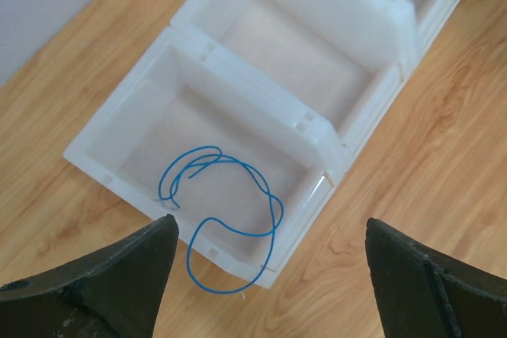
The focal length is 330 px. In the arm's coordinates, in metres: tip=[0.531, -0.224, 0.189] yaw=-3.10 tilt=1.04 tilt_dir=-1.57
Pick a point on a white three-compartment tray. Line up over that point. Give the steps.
White three-compartment tray: pixel (267, 79)
Where the gripper would land: (259, 229)
Gap right in the picture ≈ 0.003 m
Gap up in the picture ≈ 0.109 m
Picture right, in the arm's axes = (cos(yaw), sin(yaw)) = (cos(-3.10), sin(-3.10)) = (-0.999, -0.042)
Picture up, in the arm's axes = (-sin(yaw), cos(yaw)) = (0.042, -0.999)
Move = gap right × picture right + gap up × picture up = 0.003 × (-0.999, -0.042) + 0.109 × (0.042, -0.999) = (0.002, -0.109) m
Target = tip + move = (0.531, -0.224) + (0.002, -0.109) = (0.533, -0.333) m
Distance to move = √(0.002² + (-0.109)²) = 0.109 m
Lined up before the move (within 0.02 m)? 0.109 ≥ 0.02, so no
